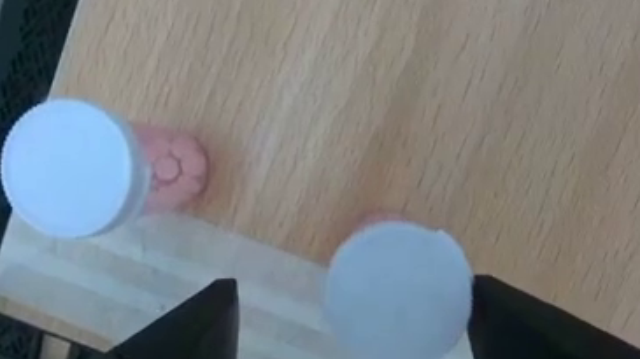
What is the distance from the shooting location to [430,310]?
0.325ft

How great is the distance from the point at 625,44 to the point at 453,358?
9.7 cm

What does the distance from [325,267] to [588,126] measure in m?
0.08

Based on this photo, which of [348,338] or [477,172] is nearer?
[348,338]

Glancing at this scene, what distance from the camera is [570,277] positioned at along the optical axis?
157mm

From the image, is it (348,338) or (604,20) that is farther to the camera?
(604,20)

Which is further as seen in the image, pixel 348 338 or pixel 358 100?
pixel 358 100

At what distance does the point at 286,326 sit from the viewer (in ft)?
0.54

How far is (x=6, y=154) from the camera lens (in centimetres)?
10.4

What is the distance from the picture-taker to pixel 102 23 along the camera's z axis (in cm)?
16.5

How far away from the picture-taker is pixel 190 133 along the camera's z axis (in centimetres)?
16.4

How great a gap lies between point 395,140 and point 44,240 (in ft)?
0.36

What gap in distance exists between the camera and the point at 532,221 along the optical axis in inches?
6.22

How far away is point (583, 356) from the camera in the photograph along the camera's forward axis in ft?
0.24

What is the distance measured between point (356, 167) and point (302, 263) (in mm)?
32

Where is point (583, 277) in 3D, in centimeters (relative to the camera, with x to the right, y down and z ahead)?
(7.2, 2.7, 15.7)

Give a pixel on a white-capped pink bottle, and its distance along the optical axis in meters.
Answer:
(398, 291), 0.099 meters

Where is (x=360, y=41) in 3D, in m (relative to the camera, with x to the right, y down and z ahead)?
(0.011, -0.038, 0.160)
